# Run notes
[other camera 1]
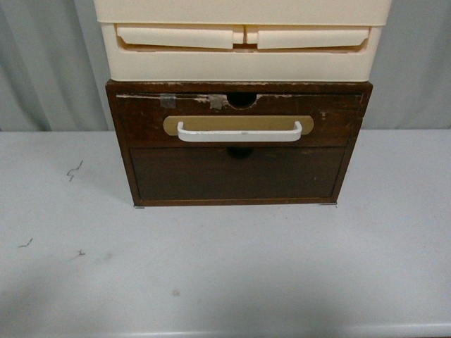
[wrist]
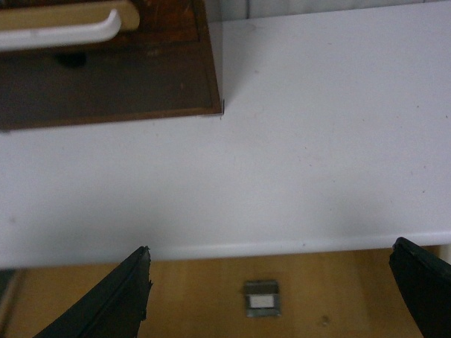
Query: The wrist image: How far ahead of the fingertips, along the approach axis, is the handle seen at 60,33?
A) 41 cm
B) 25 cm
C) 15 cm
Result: B) 25 cm
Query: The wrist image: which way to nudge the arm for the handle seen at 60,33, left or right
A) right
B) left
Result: B) left
